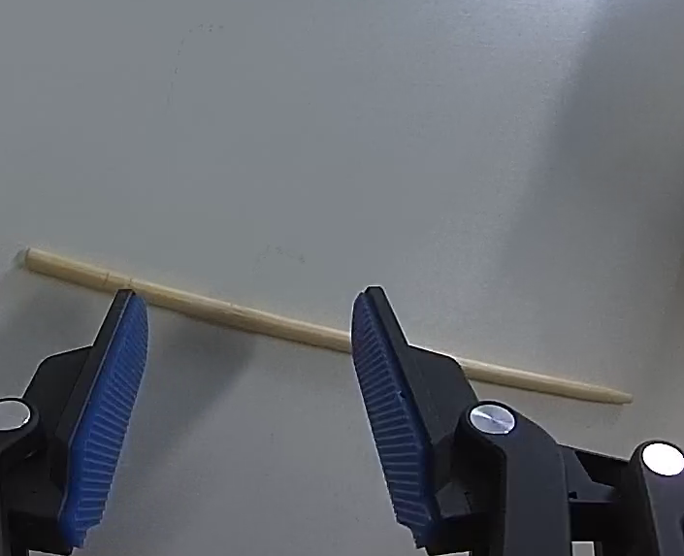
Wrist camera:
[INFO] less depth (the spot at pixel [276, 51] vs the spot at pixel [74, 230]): The spot at pixel [74, 230]
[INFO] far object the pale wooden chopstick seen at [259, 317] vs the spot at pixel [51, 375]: The pale wooden chopstick seen at [259, 317]
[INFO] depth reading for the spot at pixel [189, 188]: 156 millimetres
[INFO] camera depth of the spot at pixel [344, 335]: 165 millimetres
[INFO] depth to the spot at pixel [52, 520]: 66 millimetres
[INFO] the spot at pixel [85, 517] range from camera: 73 millimetres
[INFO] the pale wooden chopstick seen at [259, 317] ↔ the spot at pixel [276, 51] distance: 83 millimetres
